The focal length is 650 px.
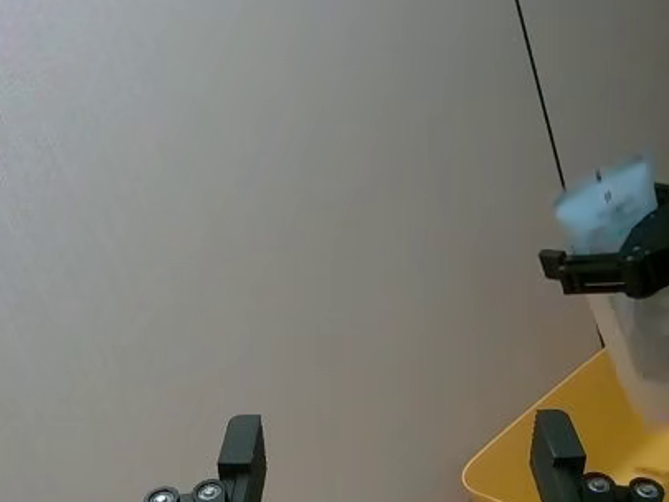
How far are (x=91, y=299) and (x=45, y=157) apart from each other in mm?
72

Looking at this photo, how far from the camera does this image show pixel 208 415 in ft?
1.202

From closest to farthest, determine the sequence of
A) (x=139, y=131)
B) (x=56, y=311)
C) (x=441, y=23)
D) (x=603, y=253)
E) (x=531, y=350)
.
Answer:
(x=56, y=311) < (x=139, y=131) < (x=603, y=253) < (x=441, y=23) < (x=531, y=350)

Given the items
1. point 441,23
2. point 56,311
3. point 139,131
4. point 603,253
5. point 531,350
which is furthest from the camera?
point 531,350

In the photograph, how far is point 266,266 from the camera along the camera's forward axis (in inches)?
15.41

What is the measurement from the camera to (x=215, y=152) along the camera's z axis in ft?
1.234

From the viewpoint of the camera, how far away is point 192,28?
14.61 inches

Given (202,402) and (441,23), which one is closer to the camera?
(202,402)

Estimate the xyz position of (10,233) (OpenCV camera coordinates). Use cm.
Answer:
(-15.2, -0.8, 31.8)

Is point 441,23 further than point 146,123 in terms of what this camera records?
Yes

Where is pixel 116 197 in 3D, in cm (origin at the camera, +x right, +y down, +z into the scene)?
(-11.2, -2.7, 34.5)

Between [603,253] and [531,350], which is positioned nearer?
[603,253]

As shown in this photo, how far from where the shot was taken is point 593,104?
571 millimetres

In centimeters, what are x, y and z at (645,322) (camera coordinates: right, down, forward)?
(19.1, 4.4, 38.6)

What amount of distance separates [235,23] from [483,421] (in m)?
0.328

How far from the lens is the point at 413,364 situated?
452 millimetres

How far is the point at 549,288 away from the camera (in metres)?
0.537

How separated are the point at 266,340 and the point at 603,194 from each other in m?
0.224

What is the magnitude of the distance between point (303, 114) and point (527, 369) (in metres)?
0.275

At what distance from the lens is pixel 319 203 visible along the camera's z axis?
414 millimetres

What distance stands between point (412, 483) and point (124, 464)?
0.204 meters

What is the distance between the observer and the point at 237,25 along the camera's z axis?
38.6 centimetres

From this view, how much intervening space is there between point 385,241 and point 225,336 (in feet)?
0.426
